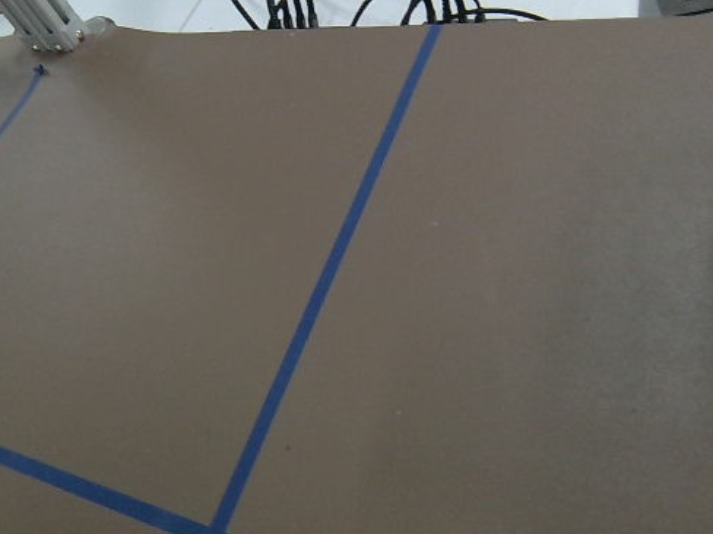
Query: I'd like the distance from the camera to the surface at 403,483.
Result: approx. 34.3 cm
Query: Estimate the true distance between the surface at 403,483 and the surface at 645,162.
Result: approx. 23.3 cm
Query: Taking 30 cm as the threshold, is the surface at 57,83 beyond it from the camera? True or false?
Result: true
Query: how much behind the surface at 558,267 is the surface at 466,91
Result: approx. 9.4 cm
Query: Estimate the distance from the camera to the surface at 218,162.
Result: approx. 51.4 cm
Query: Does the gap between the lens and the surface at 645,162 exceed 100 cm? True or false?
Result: false
